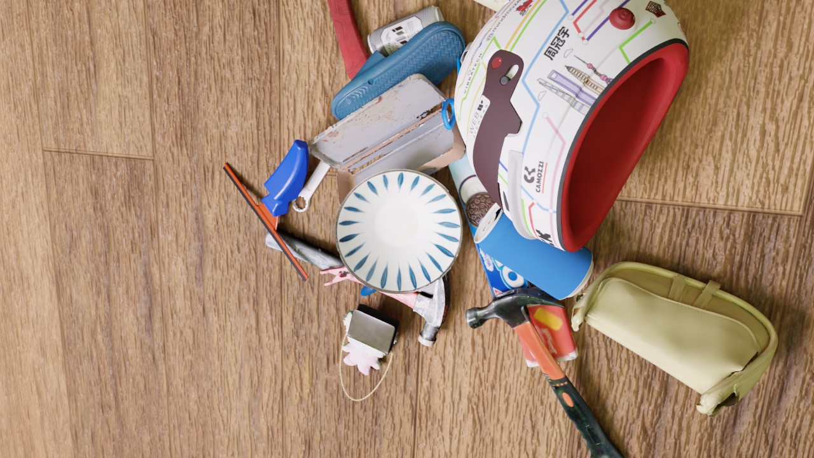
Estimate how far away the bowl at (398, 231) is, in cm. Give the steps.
Edge pixels: (334, 230), (462, 230)
True span parallel to the image plane ≈ 18.4 cm
Span in the image = 462 - 334 = 128 px
Focal length ≈ 580 px
Depth = focal length * true span / span in the image = 580 * 18.4 / 128 = 83.4 cm
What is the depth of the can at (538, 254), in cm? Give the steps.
Edge pixels: (476, 228), (587, 281)
True span parallel to the image plane ≈ 16.4 cm
Span in the image = sqrt((587 - 476)^2 + (281 - 228)^2) = 123 px
Depth = focal length * true span / span in the image = 580 * 16.4 / 123 = 77.3 cm
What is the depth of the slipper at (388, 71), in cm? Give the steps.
Edge pixels: (330, 107), (464, 39)
True span parallel to the image plane ≈ 21.3 cm
Span in the image = sqrt((464 - 330)^2 + (107 - 39)^2) = 150 px
Depth = focal length * true span / span in the image = 580 * 21.3 / 150 = 82.4 cm
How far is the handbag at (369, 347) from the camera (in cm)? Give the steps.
Edge pixels: (373, 308), (361, 401)
True span parallel to the image plane ≈ 15.1 cm
Span in the image = sqrt((373 - 361)^2 + (401 - 308)^2) = 94 px
Depth = focal length * true span / span in the image = 580 * 15.1 / 94 = 93.2 cm
